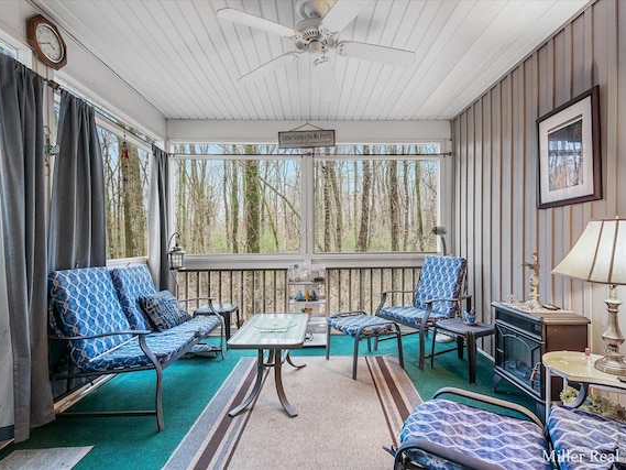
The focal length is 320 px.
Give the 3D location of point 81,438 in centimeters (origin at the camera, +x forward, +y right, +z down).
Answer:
(205, -143, 126)

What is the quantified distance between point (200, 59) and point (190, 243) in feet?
7.41

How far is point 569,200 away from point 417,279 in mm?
2208

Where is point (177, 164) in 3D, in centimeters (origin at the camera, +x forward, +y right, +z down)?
(429, -177, -92)

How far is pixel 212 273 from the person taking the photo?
426cm

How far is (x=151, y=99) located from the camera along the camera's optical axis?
362 cm

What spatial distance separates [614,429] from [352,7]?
7.46ft

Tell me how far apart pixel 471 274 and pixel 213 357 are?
9.75 feet

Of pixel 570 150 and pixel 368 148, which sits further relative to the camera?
pixel 368 148

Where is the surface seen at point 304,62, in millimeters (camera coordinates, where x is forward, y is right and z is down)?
(2671, -70, -1424)

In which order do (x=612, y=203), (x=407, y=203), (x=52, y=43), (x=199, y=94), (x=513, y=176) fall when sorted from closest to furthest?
1. (x=612, y=203)
2. (x=52, y=43)
3. (x=513, y=176)
4. (x=199, y=94)
5. (x=407, y=203)

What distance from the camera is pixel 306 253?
425 centimetres

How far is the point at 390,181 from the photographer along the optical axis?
14.0 feet

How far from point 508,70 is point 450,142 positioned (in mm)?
1354

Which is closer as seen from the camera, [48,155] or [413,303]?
[48,155]

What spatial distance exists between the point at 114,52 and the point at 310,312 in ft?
10.0

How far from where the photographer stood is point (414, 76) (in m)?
3.02

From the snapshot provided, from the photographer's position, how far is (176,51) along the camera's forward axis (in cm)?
265

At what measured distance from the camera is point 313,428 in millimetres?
2083

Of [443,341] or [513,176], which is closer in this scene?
[513,176]

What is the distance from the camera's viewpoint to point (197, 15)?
221 cm

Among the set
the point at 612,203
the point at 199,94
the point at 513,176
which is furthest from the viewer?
the point at 199,94

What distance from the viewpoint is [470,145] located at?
3668 millimetres
